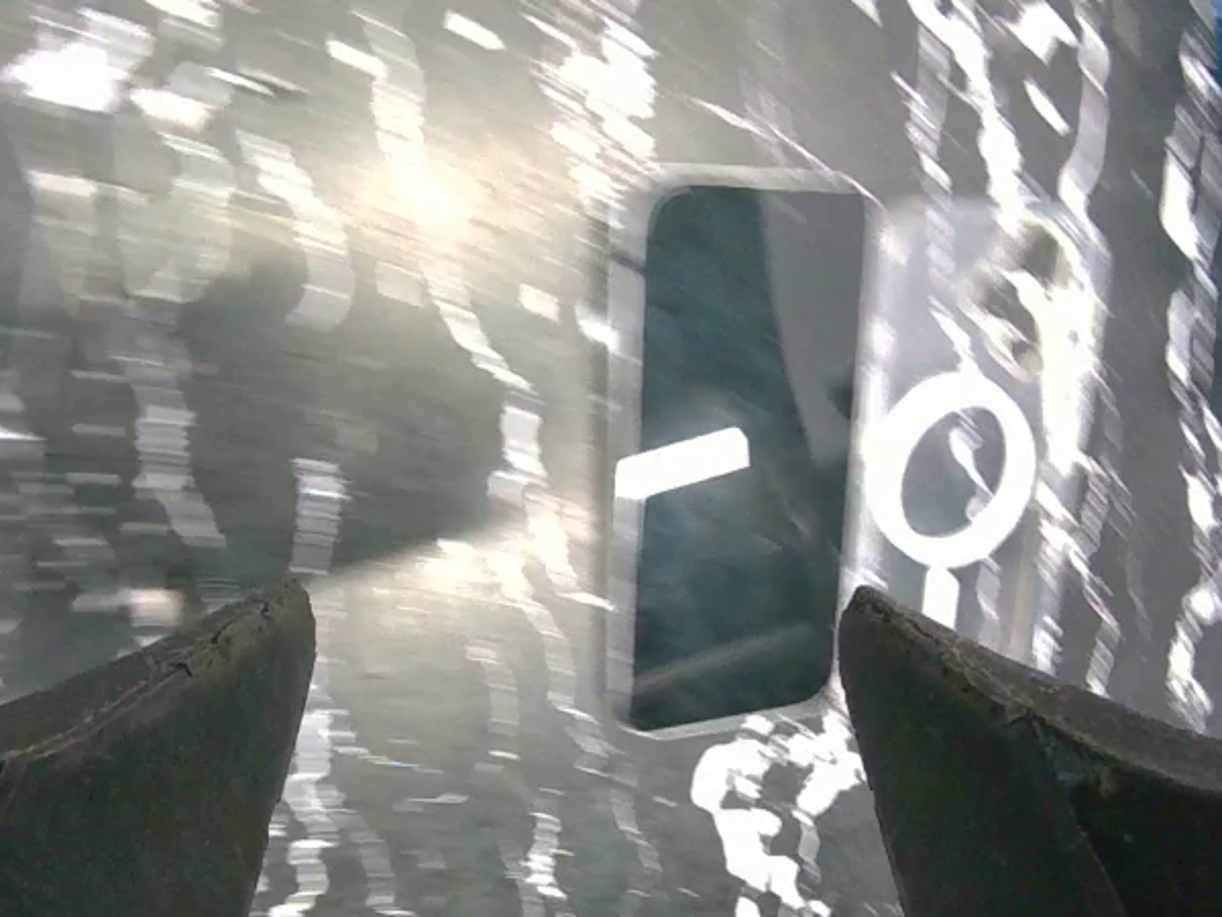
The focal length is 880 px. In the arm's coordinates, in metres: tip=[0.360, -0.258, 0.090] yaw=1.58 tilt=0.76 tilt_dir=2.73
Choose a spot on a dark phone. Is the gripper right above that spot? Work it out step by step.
Dark phone: pixel (756, 253)
Going straight down, the gripper lands at: (471, 515)
Error right in the picture ≈ 0.076 m
Error up in the picture ≈ 0.063 m
Picture right, in the arm's axes = (cos(yaw), sin(yaw)) = (cos(1.58), sin(1.58)) = (-0.009, 1.000)
Picture up, in the arm's axes = (-sin(yaw), cos(yaw)) = (-1.000, -0.009)
Move = error right · picture right + error up · picture up = 0.076 · (-0.009, 1.000) + 0.063 · (-1.000, -0.009) = (-0.064, 0.075) m
Goal = tip + move = (0.360, -0.258) + (-0.064, 0.075) = (0.296, -0.183) m
Length of the move = √((-0.064)² + 0.075²) = 0.099 m
Lined up (within 0.02 m)? 0.099 ≥ 0.02, so no
